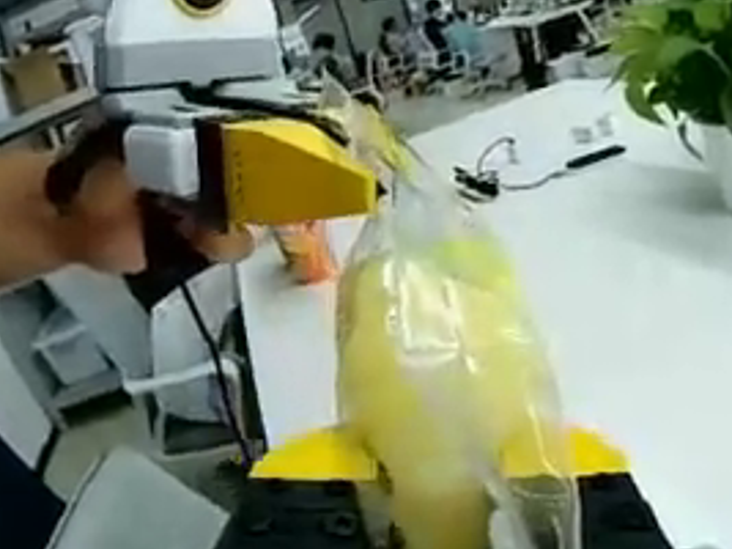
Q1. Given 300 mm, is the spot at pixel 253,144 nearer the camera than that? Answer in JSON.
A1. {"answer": true}

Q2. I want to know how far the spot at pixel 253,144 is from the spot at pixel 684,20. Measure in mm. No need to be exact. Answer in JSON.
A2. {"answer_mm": 596}

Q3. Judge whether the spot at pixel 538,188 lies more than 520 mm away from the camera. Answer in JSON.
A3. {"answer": true}

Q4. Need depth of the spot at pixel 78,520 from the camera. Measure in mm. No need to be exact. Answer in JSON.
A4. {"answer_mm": 303}

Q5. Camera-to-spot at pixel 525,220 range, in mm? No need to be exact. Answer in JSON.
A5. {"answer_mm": 863}

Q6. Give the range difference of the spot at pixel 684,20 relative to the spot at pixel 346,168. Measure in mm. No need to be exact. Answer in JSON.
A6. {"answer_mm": 396}

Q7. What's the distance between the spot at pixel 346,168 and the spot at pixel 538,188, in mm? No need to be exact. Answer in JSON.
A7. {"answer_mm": 897}

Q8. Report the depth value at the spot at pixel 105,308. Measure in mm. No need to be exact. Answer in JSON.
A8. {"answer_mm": 1294}

